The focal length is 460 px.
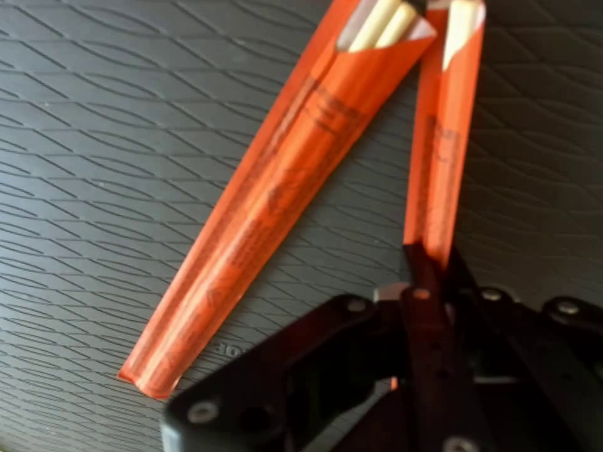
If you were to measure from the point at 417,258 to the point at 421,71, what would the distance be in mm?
60

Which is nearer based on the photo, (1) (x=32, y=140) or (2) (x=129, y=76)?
(2) (x=129, y=76)

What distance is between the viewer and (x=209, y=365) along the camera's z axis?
0.230 metres

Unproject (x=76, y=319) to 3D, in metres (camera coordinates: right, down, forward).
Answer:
(-0.105, 0.044, 0.228)

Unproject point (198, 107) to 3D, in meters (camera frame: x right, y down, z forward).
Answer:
(-0.033, -0.039, 0.155)

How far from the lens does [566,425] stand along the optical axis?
72 millimetres

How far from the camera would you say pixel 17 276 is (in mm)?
218

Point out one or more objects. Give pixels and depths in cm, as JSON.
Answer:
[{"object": "loose packet", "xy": [278, 194], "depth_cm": 15.2}]

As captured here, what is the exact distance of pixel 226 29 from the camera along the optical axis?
5.50 inches

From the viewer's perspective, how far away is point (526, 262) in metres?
0.162

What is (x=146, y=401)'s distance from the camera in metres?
0.255

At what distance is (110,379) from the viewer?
0.249m

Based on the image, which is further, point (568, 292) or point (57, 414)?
point (57, 414)

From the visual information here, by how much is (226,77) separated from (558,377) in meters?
0.123

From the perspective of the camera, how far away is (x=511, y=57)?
0.126 m

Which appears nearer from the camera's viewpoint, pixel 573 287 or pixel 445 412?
pixel 445 412

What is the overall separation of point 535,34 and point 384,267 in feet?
0.307

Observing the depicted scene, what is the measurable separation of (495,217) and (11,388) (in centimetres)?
27.0
